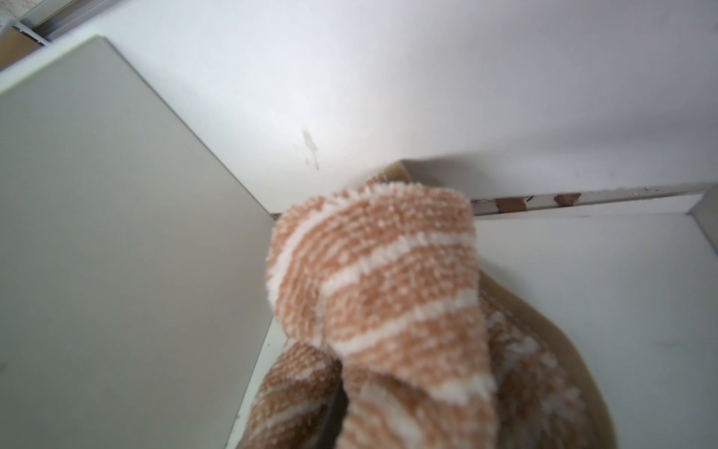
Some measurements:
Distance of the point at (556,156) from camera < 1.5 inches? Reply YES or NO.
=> NO
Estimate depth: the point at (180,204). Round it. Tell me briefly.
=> About 3 inches.
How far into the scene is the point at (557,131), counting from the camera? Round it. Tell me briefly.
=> Roughly 3 inches.
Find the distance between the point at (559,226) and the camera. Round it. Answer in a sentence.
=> It's 3 inches away.
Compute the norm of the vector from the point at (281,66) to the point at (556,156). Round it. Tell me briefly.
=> Somewhere around 3 inches.
